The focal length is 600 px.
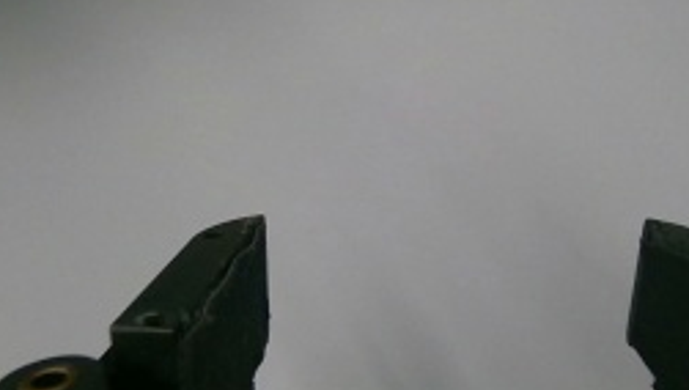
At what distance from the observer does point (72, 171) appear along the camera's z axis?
25.2 centimetres

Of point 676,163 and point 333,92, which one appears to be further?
point 333,92

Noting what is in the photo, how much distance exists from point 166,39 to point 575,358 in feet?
0.77

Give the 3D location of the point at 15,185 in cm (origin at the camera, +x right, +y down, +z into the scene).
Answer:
(-13.2, -0.4, 25.1)

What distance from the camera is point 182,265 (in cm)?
8.7

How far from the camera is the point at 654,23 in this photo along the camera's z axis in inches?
10.29

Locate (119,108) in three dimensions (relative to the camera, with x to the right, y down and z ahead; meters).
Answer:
(-0.099, -0.038, 0.273)

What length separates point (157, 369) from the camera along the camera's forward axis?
0.231 ft

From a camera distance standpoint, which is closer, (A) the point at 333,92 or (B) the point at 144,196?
(B) the point at 144,196

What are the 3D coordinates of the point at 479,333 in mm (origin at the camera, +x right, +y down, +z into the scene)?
(43, 44, 184)

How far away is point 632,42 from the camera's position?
255 millimetres

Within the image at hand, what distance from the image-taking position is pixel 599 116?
0.23 meters

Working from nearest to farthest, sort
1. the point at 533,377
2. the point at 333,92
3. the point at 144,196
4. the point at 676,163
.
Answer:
the point at 533,377, the point at 676,163, the point at 144,196, the point at 333,92

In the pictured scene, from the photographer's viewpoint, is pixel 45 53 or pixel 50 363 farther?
pixel 45 53

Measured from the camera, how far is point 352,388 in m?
0.18

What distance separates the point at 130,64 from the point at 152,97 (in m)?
0.03

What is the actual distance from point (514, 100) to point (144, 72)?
16.9 centimetres

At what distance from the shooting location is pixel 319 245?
0.700 ft

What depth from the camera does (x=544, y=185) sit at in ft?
0.71

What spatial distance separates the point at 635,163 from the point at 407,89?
0.318 ft

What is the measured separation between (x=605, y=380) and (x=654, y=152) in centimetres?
9.5

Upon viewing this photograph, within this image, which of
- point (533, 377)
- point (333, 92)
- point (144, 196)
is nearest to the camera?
point (533, 377)

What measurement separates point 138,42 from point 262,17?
0.06 metres
